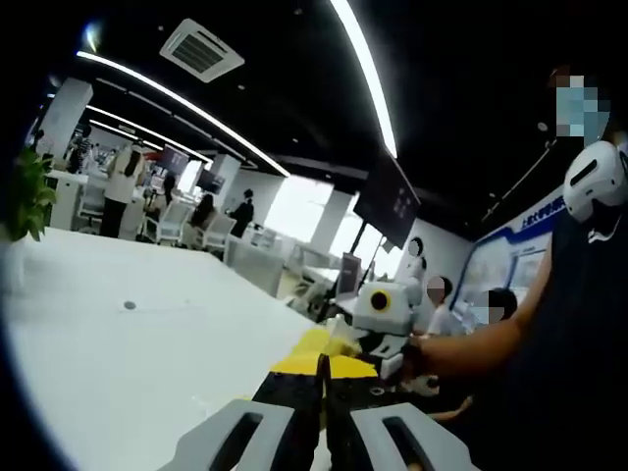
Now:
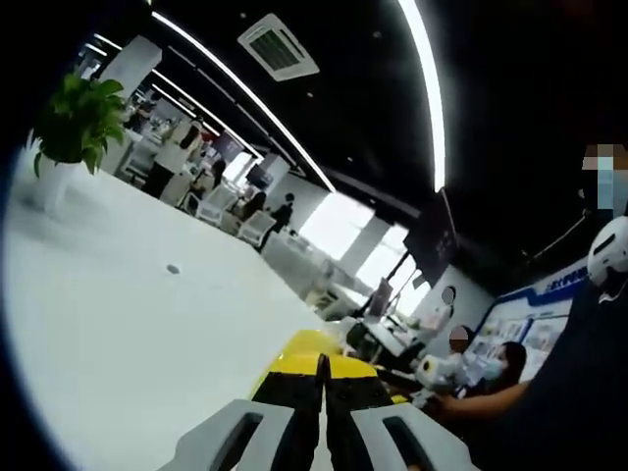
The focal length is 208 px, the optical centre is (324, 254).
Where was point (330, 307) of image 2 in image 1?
[308, 292]
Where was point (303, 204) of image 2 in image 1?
[262, 196]
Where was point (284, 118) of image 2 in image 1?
[222, 116]
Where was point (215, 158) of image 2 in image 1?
[163, 175]
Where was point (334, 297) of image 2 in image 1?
[310, 281]
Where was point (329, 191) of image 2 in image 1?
[284, 177]
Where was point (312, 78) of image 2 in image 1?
[239, 69]
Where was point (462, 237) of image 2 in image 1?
[425, 192]
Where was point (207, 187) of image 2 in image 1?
[161, 207]
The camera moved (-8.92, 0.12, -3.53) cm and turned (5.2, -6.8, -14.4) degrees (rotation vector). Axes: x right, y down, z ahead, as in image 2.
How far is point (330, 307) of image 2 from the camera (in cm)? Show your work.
Same point in image 1: (308, 292)
Lens distortion: small
With the camera's turn undone = (308, 292) rotated by (-5.2, 6.8, 14.4) degrees = (321, 309)
Parallax in x = 321 − 330 = -9 px, too small to triangulate
Depth ≈ 219.8 cm
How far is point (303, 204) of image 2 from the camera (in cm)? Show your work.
Same point in image 1: (262, 196)
Lens distortion: small
With the camera's turn undone = (262, 196) rotated by (-5.2, 6.8, 14.4) degrees = (302, 207)
Parallax in y = 207 − 204 = 3 px, too small to triangulate
Depth ≈ 551.6 cm
